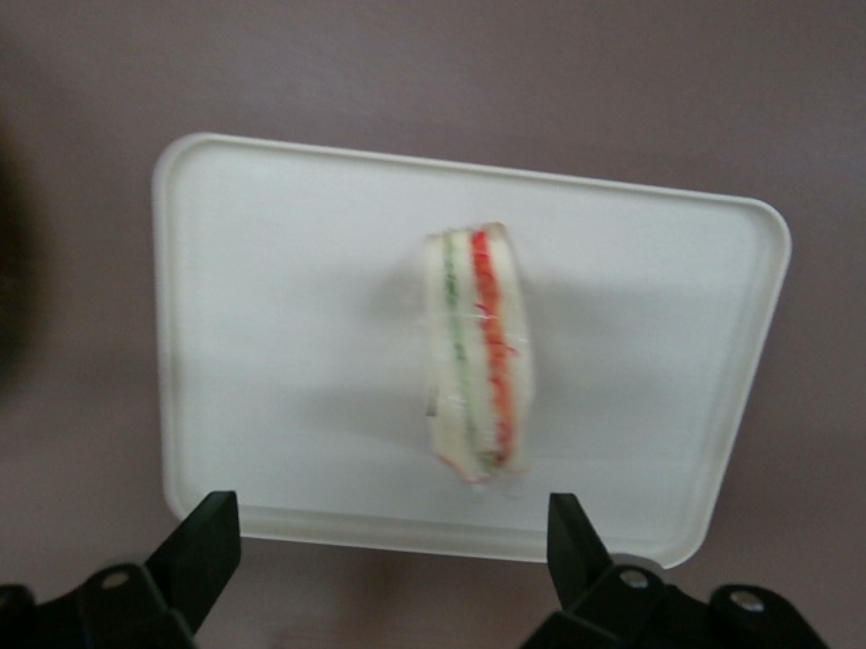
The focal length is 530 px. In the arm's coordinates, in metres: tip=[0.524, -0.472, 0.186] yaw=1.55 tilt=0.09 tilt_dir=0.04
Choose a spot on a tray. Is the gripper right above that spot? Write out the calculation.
Tray: pixel (292, 338)
Going straight down, the gripper lands at: (414, 340)
Error right in the picture: about -0.078 m
Error up in the picture: about 0.002 m
Picture right, in the arm's axes = (cos(yaw), sin(yaw)) = (cos(1.55), sin(1.55)) = (0.021, 1.000)
Picture up, in the arm's axes = (-sin(yaw), cos(yaw)) = (-1.000, 0.021)
Move = error right * picture right + error up * picture up = -0.078 * (0.021, 1.000) + 0.002 * (-1.000, 0.021) = (-0.004, -0.078) m
Target = tip + move = (0.524, -0.472) + (-0.004, -0.078) = (0.520, -0.550) m
Distance to move = sqrt((-0.004)^2 + (-0.078)^2) = 0.078 m
Lined up (within 0.02 m)? 0.078 >= 0.02, so no
